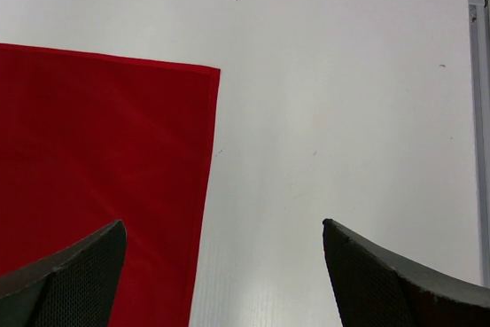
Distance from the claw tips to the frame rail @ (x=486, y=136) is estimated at 15.6 in.
